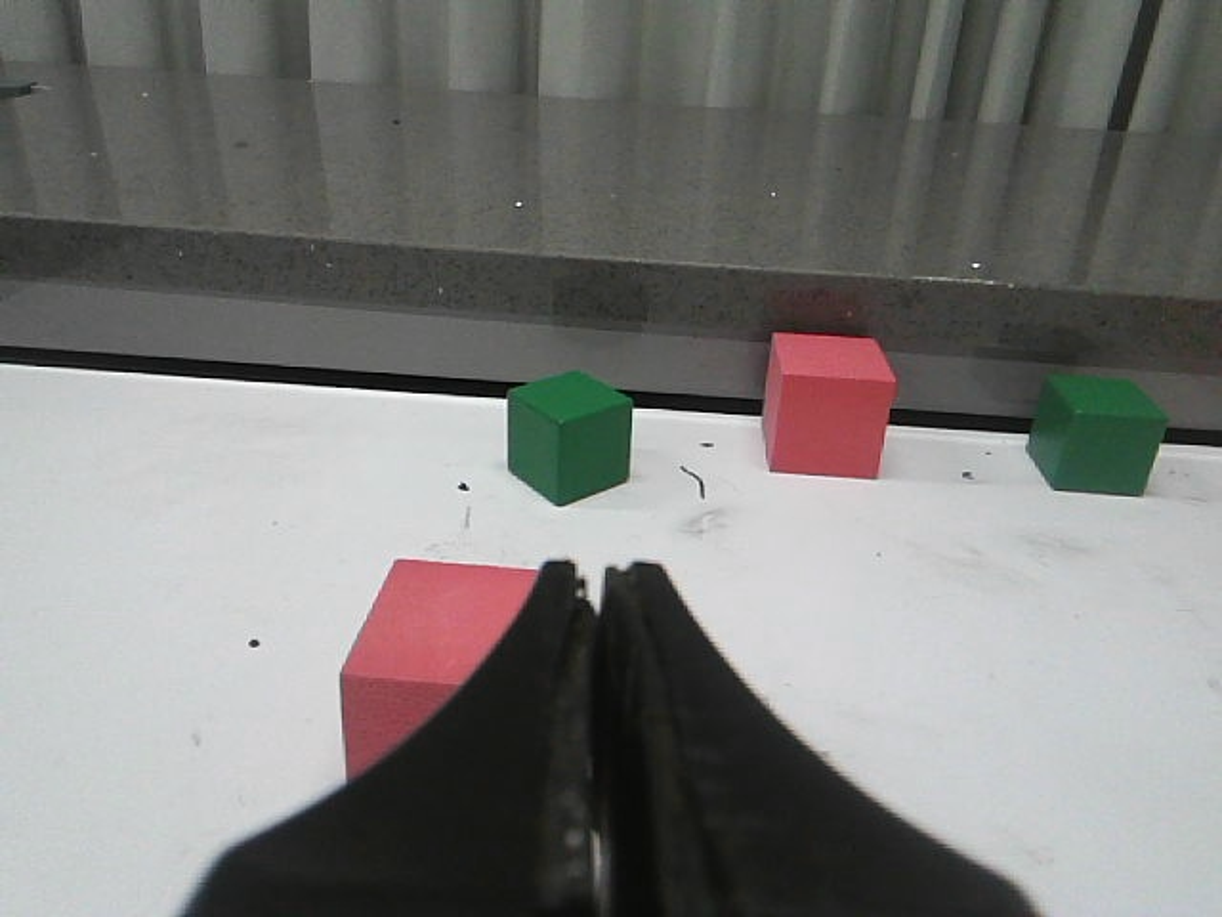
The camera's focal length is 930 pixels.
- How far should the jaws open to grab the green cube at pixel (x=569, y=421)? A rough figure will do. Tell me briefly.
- About 6 centimeters.
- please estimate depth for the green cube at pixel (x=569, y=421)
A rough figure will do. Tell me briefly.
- The green cube at pixel (x=569, y=421) sits about 46 centimeters away.
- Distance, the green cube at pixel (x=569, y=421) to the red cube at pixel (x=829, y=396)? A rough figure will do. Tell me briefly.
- Straight line: 14 centimeters.
